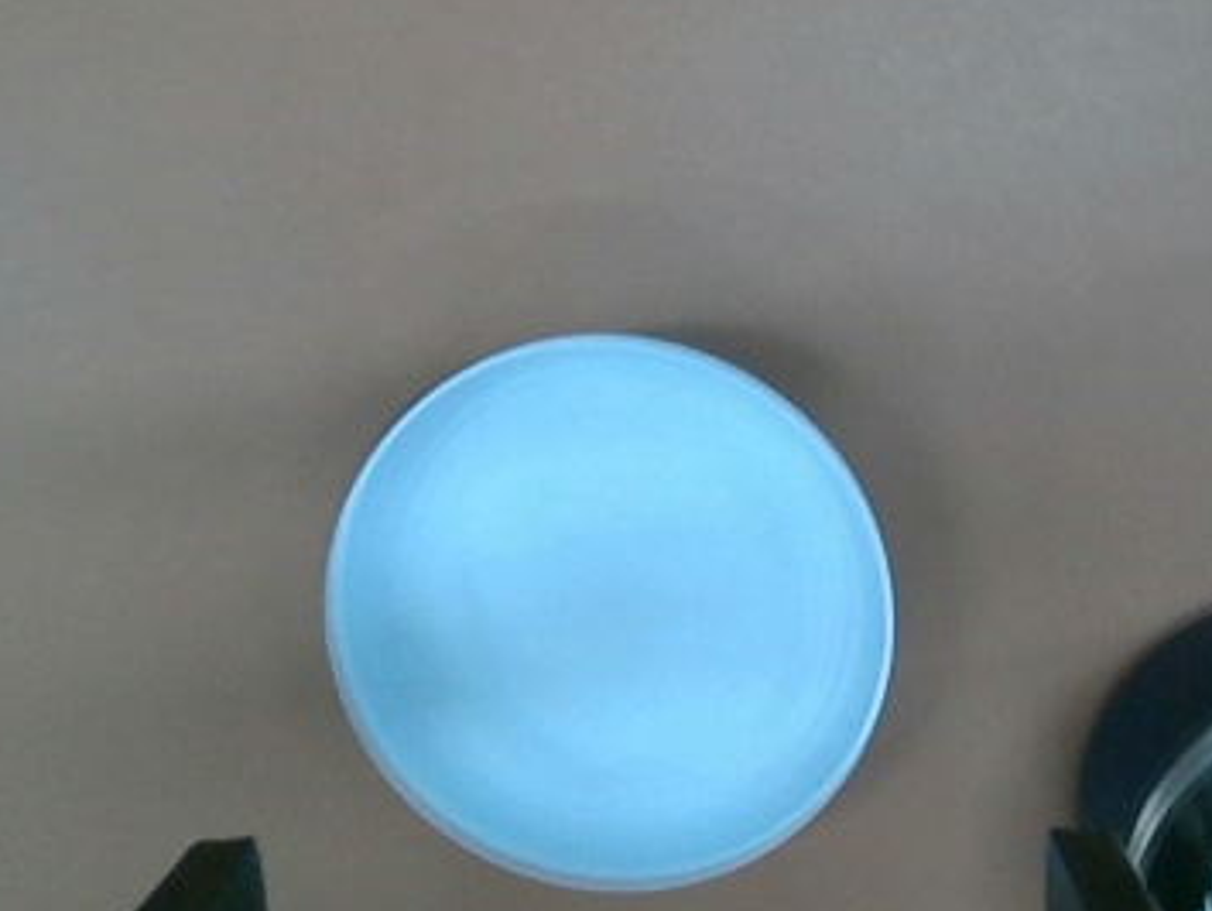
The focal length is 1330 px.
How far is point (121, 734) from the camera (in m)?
0.51
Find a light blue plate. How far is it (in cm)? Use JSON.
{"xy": [611, 611], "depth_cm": 49.0}
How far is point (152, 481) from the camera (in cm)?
49.5
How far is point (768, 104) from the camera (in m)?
0.46
